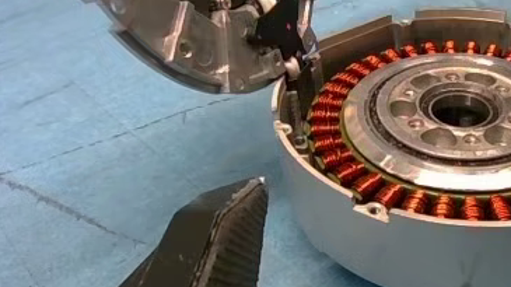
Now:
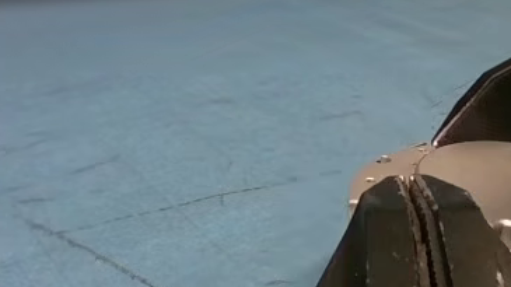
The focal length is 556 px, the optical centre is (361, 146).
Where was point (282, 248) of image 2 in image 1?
[251, 166]
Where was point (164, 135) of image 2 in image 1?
[124, 52]
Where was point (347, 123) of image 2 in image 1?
[333, 15]
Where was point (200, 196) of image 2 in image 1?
[161, 116]
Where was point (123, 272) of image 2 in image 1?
[68, 212]
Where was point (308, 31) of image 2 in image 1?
out of view
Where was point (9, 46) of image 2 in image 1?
out of view
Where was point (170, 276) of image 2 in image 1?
[120, 212]
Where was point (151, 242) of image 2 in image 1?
[102, 175]
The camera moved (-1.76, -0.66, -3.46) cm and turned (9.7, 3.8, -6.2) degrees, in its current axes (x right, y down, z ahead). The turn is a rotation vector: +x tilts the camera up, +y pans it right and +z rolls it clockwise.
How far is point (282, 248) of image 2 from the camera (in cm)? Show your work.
In image 1: (251, 166)
Lens distortion: small
With the camera's turn undone = (251, 166) rotated by (-9.7, -3.8, 6.2) degrees = (203, 248)
Parallax in x = 203 − 282 = -79 px
Pixels from centre = 203 − 361 = -158 px
Depth = (focal length × move right − pixels from centre × move ahead) ÷ parallax = (556 × (-1.76) − (-158) × (-3.46)) ÷ (-79) = (-978.56 − 546.68) ÷ (-79) = -1525.24 ÷ (-79) = 19.3 cm
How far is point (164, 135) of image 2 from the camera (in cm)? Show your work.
In image 1: (124, 52)
Lens distortion: small
With the camera's turn undone = (124, 52) rotated by (-9.7, -3.8, 6.2) degrees = (91, 118)
Parallax in x = 91 − 164 = -73 px
Pixels from centre = 91 − 361 = -270 px
Depth = (focal length × move right − pixels from centre × move ahead) ÷ parallax = (556 × (-1.76) − (-270) × (-3.46)) ÷ (-73) = (-978.56 − 934.2) ÷ (-73) = -1912.76 ÷ (-73) = 26.2 cm
